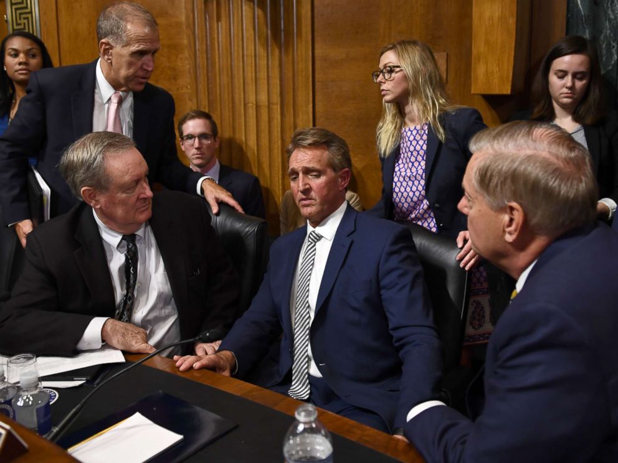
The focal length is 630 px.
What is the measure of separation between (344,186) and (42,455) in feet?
4.27

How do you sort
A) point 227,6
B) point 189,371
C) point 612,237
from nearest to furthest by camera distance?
1. point 612,237
2. point 189,371
3. point 227,6

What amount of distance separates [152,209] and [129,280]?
274mm

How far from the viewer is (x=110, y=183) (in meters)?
2.04

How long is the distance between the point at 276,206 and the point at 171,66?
3.53 feet

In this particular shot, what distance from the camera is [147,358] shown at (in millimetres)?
1567

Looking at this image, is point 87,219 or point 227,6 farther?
point 227,6

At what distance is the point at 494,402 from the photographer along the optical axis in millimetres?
1063

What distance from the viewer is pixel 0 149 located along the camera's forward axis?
2492mm

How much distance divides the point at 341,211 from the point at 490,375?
977mm

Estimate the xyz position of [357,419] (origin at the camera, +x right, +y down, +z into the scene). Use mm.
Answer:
(135, 522, 1731)

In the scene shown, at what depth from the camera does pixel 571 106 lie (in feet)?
8.80

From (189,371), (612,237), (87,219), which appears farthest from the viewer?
(87,219)

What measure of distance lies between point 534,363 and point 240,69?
9.78ft

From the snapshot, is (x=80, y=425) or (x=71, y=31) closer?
(x=80, y=425)

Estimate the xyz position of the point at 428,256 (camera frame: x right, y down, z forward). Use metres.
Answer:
(0.37, 0.08, 1.95)

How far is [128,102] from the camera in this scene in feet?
8.68

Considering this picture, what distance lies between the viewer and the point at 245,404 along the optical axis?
1407mm

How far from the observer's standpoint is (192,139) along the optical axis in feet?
11.7

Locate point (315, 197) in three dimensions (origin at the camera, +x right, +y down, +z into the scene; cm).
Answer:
(2, -11, 201)

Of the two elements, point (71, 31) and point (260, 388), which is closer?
point (260, 388)

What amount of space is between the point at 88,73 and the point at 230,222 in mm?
893

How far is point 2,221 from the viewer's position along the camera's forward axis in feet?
8.29
